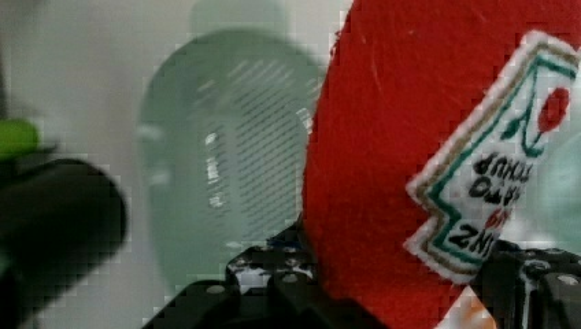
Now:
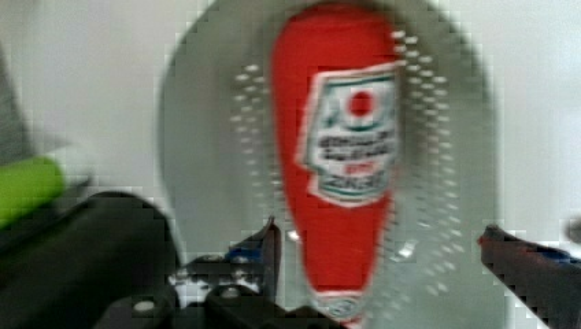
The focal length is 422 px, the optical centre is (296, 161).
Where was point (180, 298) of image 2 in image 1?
on the gripper
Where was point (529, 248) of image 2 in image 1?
on the gripper
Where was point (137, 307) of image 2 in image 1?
on the gripper
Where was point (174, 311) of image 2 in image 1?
on the gripper
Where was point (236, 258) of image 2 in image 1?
on the gripper
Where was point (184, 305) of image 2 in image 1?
on the gripper
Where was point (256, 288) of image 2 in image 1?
on the gripper
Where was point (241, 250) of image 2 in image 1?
on the gripper
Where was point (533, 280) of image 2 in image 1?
on the gripper
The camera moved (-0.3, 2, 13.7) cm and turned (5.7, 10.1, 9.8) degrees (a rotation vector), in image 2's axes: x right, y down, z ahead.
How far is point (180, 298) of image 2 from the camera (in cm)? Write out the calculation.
Match in image 1: it moves with the camera, so can't triangulate
Depth ≈ 10.7 cm
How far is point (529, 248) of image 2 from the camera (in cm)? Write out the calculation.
Match in image 1: it moves with the camera, so can't triangulate
Depth ≈ 14.0 cm
